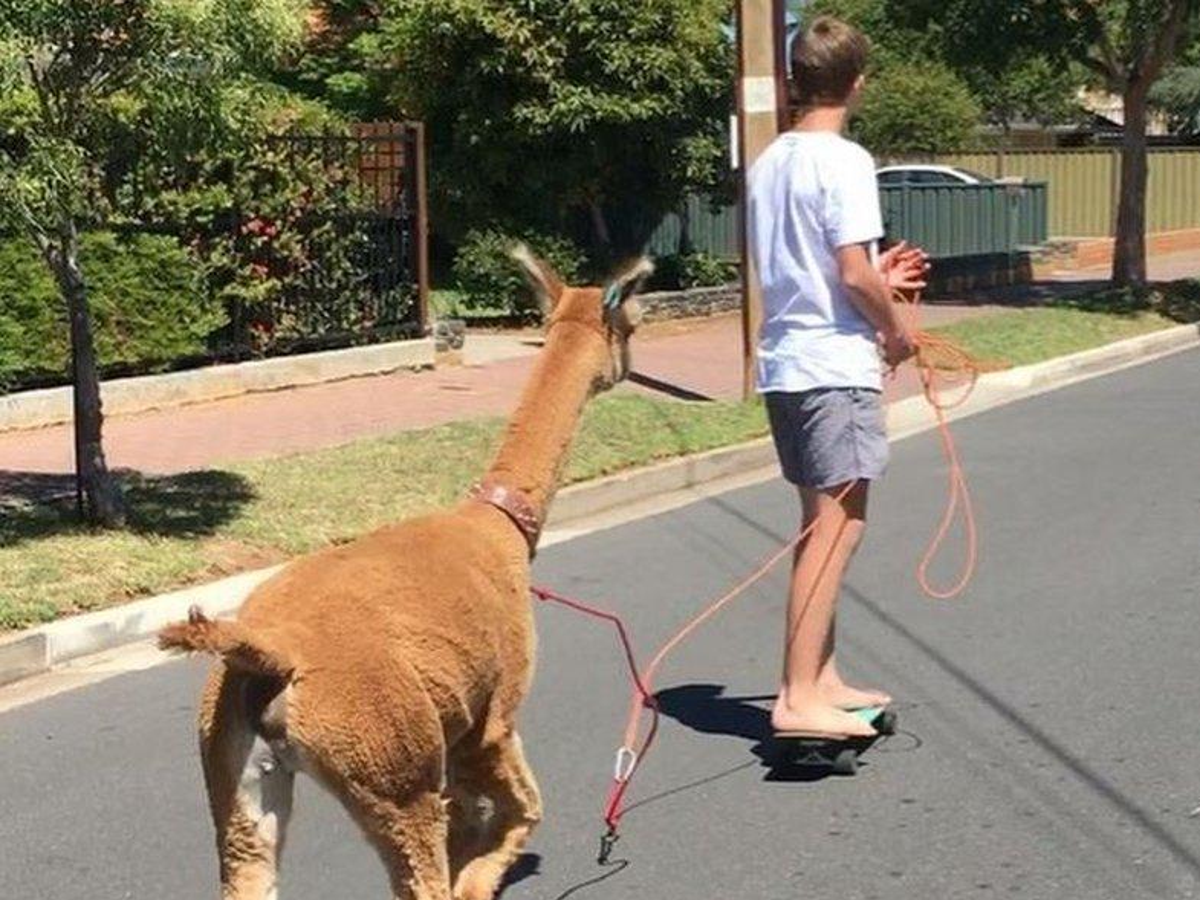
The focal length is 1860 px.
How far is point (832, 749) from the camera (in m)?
5.855
